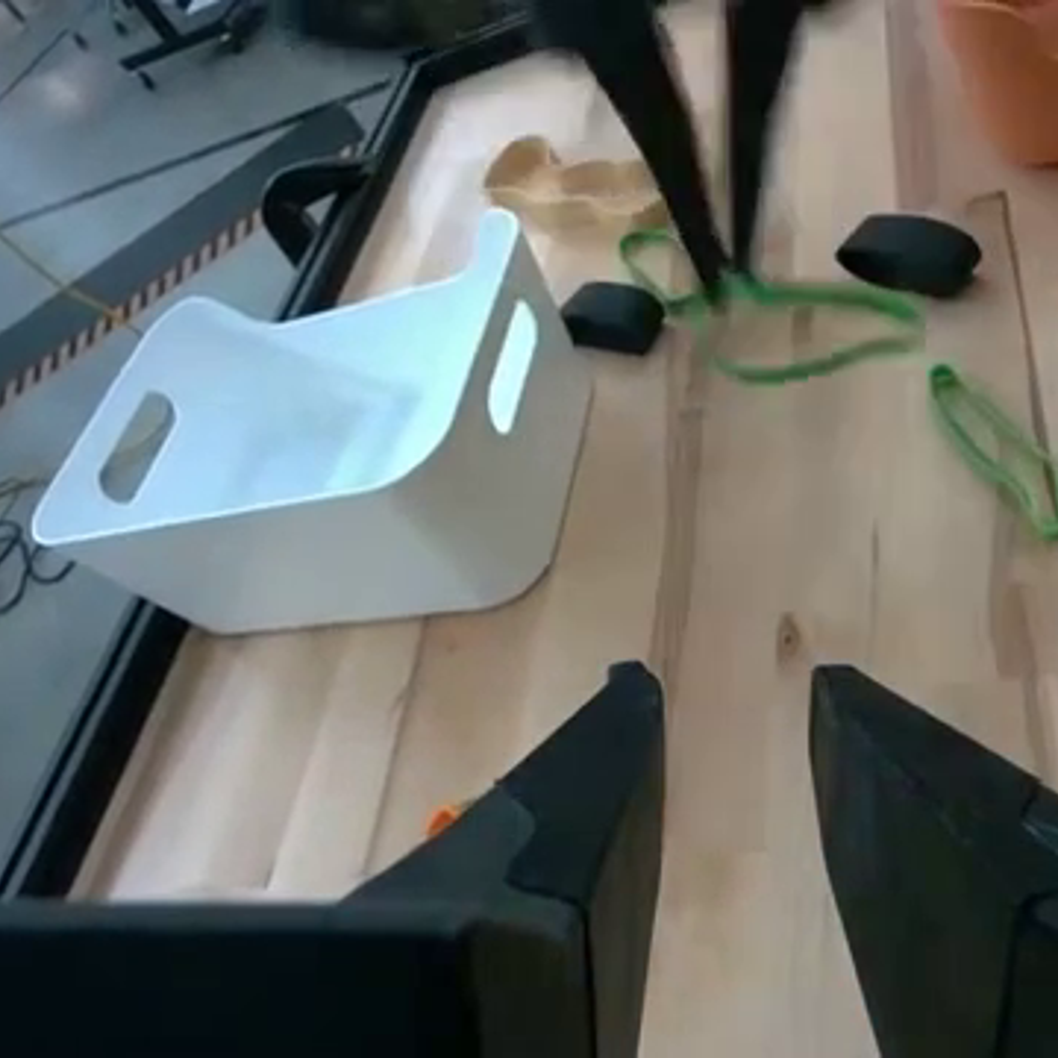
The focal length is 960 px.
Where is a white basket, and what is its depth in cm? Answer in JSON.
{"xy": [345, 495], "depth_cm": 29.4}
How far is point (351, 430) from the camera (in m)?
0.450
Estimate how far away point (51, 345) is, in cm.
286.4
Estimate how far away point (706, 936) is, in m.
0.255
